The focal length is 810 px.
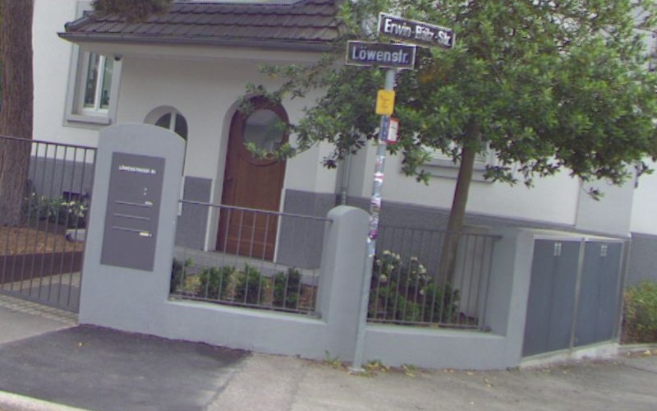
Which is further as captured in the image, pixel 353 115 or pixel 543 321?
pixel 543 321

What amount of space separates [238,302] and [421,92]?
8.38 ft

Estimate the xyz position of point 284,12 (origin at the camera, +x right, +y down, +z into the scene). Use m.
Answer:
(-0.64, -2.64, 11.50)

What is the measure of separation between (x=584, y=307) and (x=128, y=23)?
5998 millimetres

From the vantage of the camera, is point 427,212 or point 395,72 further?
point 427,212

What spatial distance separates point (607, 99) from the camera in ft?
24.9

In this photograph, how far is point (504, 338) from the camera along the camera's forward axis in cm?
848

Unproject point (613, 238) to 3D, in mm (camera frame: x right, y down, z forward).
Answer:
(3546, 385, 11187)

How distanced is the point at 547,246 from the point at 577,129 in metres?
1.65

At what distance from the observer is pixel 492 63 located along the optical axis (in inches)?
343

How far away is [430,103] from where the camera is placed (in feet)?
25.8

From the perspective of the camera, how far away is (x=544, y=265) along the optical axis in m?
8.96

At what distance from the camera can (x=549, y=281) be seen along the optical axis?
9.07m

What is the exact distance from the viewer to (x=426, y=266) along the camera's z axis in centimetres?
1202

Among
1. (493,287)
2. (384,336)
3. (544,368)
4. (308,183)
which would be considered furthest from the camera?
(308,183)

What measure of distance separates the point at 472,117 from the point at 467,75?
1.96 ft

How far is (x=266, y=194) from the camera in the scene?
11991 millimetres

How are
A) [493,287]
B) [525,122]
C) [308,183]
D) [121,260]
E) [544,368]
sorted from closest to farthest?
[121,260], [525,122], [493,287], [544,368], [308,183]

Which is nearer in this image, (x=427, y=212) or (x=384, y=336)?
(x=384, y=336)

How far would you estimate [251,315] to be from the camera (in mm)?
7250

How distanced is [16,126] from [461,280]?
576 centimetres

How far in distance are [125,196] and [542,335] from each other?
15.3ft

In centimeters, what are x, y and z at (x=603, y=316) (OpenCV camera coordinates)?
(319, 125, 1049)
